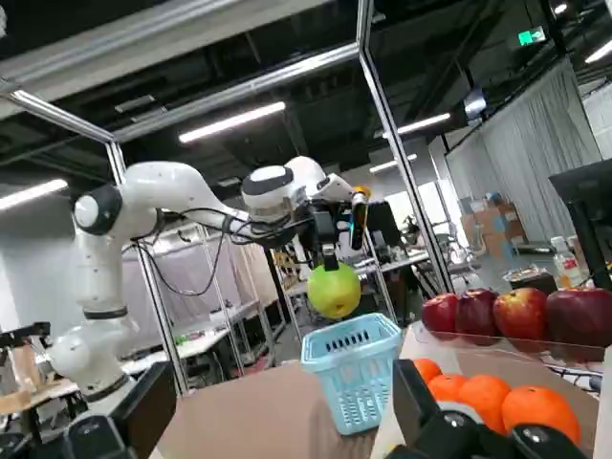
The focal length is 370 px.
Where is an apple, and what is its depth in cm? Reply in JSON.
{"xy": [438, 313], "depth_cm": 63.0}
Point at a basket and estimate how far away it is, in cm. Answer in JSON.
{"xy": [351, 354], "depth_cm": 76.5}
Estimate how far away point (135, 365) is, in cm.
210.6
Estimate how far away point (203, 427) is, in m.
1.127
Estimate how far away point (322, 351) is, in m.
1.012
